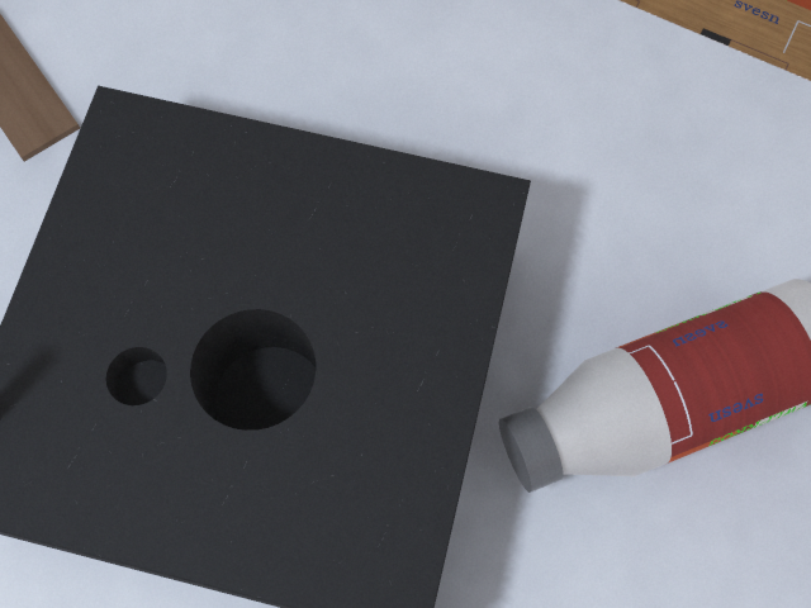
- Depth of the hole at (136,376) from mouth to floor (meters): 0.017
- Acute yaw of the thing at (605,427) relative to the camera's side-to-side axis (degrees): 22
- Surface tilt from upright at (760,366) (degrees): 75
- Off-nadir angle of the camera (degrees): 20
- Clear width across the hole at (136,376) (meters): 0.021
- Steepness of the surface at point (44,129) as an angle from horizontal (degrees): 0
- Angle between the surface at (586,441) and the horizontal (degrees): 33
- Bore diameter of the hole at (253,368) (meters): 0.044
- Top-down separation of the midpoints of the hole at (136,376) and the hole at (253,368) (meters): 0.041
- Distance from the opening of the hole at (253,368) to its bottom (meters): 0.046
